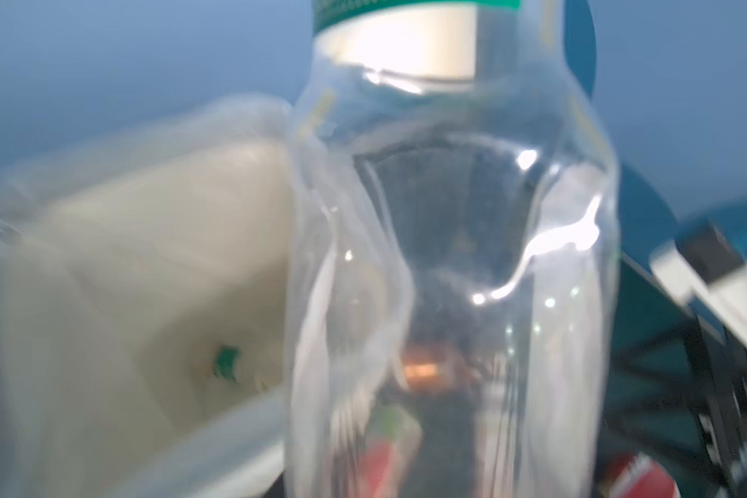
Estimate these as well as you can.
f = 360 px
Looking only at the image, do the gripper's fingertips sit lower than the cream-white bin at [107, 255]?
yes
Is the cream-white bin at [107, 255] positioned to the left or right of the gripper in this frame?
left
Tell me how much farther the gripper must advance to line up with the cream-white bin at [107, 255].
193 mm
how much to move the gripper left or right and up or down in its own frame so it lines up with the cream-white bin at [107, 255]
left 243 mm, down 44 mm
